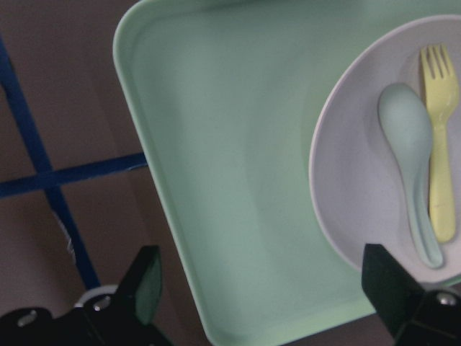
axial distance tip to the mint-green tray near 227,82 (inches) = 3.0
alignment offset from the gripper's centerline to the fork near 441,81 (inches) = right by 5.0 / up by 3.3
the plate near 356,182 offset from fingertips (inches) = right by 2.9 / up by 0.5 / forward by 3.7
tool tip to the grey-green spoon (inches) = 5.7
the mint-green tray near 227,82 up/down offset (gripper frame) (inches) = up by 3.2
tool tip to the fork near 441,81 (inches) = 7.0
